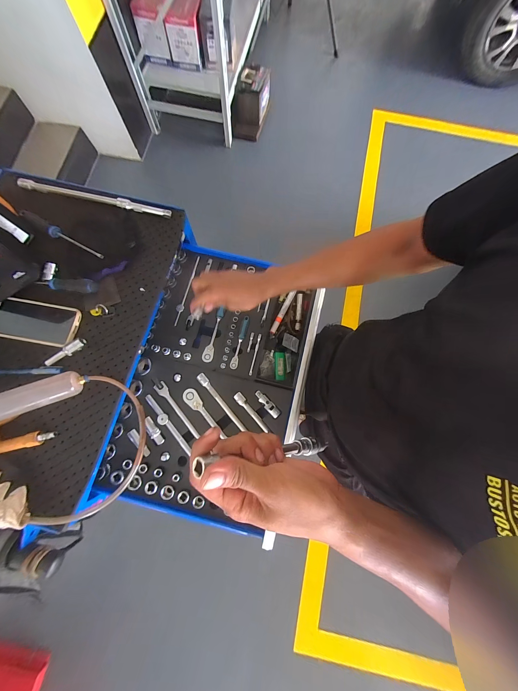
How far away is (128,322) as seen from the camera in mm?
515

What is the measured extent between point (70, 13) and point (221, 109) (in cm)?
77.2

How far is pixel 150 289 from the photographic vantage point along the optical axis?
1.754ft

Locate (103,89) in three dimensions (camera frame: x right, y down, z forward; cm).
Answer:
(-88.3, -145.2, 139.5)

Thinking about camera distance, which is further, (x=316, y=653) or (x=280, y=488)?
(x=316, y=653)

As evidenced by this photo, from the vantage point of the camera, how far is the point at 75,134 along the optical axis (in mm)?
1686

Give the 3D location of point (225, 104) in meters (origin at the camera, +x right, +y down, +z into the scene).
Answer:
(-0.213, -1.531, 1.565)

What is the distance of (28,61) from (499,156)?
10.101ft

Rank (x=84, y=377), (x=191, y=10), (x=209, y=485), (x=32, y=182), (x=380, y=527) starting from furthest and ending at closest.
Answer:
(x=191, y=10) > (x=32, y=182) > (x=84, y=377) > (x=380, y=527) > (x=209, y=485)

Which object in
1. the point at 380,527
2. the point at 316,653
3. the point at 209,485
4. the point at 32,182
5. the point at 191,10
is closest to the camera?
the point at 209,485

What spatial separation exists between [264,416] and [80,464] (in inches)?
14.20

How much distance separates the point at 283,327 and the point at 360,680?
179.3 cm

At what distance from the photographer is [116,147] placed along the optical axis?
1704 millimetres

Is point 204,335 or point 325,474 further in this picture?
point 204,335

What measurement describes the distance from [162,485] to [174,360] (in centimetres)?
26.3

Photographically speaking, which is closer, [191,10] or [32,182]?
[32,182]

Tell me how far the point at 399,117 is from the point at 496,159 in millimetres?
808

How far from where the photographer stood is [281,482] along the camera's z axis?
20.5 cm

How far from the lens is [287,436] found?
0.506 meters

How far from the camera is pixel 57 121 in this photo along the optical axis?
5.198ft

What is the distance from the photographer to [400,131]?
1.870 m

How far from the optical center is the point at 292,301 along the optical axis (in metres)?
0.630

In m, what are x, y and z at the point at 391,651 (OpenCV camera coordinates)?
(0.607, 1.406, 1.129)
